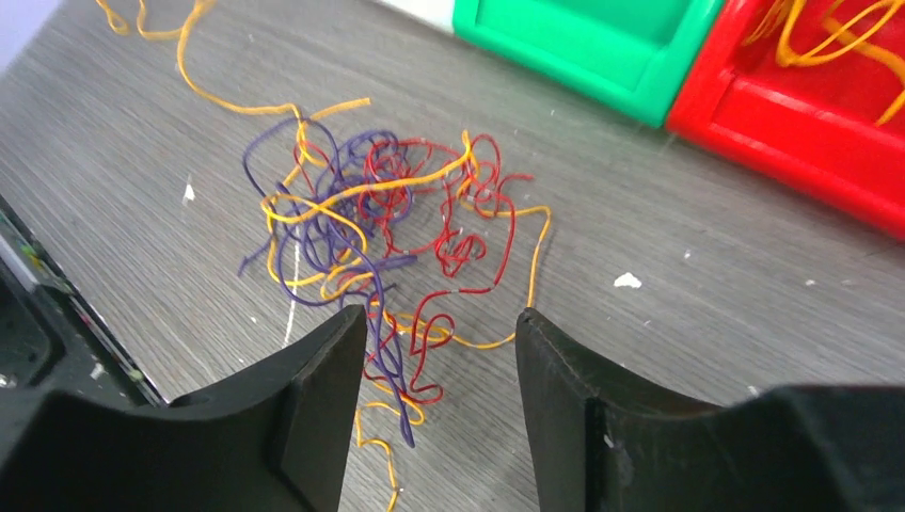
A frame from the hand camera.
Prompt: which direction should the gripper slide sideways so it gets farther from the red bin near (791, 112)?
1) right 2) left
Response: 2) left

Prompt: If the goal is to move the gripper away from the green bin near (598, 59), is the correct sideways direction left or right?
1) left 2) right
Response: 1) left

